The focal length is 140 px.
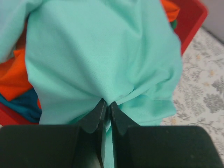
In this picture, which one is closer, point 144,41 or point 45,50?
point 45,50

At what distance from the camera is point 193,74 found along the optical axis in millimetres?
363

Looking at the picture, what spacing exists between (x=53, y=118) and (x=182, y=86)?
0.31 metres

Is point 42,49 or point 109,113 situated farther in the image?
point 42,49

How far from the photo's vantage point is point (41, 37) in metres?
0.16

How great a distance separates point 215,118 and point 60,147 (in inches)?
16.92

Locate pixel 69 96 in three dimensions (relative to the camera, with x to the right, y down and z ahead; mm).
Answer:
(-46, 13, 157)

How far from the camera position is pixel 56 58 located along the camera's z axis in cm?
15.3

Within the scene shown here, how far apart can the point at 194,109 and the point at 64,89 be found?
1.067 feet

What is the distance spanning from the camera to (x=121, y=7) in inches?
6.92

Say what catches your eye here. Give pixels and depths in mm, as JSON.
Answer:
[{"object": "orange-red t-shirt", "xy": [12, 75], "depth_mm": 180}, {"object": "teal t-shirt", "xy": [101, 53], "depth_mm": 150}]

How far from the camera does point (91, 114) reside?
98 mm

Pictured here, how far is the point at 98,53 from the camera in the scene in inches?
5.84

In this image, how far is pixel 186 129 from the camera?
0.106 ft

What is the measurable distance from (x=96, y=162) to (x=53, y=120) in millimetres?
104

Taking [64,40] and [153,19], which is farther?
[153,19]

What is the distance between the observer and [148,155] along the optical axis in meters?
0.03

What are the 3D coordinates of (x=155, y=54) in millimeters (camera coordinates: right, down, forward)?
(68, -45, 203)
